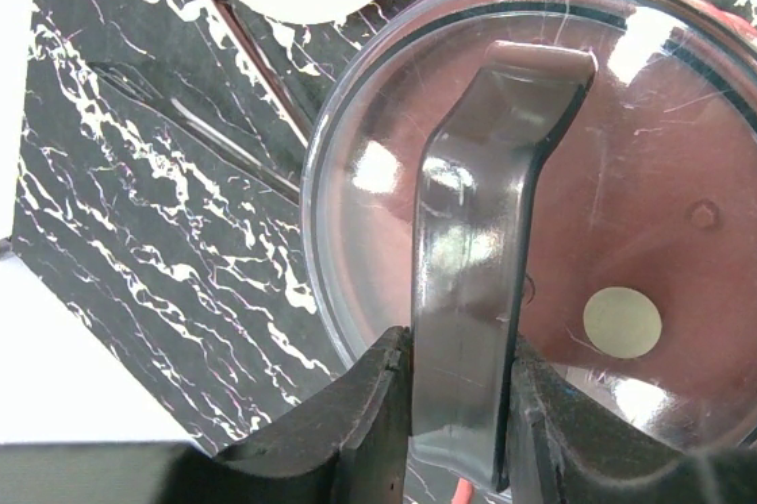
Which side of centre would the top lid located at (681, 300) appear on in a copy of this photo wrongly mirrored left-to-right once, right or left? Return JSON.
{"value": "left"}
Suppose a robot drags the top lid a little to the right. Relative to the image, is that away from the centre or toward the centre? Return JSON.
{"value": "away from the centre"}
